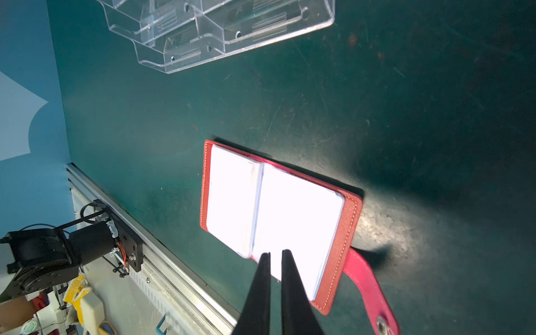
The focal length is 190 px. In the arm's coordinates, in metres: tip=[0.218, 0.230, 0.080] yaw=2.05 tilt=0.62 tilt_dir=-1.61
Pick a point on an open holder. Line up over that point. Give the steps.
Open holder: pixel (345, 232)
Going straight down, the gripper lands at: (311, 216)
Gap right in the picture ≈ 0.026 m
Gap up in the picture ≈ -0.007 m
Picture right, in the arm's axes = (cos(yaw), sin(yaw)) = (cos(2.05), sin(2.05)) = (-0.461, 0.887)
Picture up, in the arm's axes = (-sin(yaw), cos(yaw)) = (-0.887, -0.461)
Move = gap right × picture right + gap up × picture up = 0.026 × (-0.461, 0.887) + (-0.007) × (-0.887, -0.461) = (-0.006, 0.026) m
Goal = tip + move = (0.218, 0.230) + (-0.006, 0.026) = (0.212, 0.256) m
Distance to move = √((-0.006)² + 0.026²) = 0.027 m
Lined up already (within 0.02 m)? 0.027 ≥ 0.02, so no
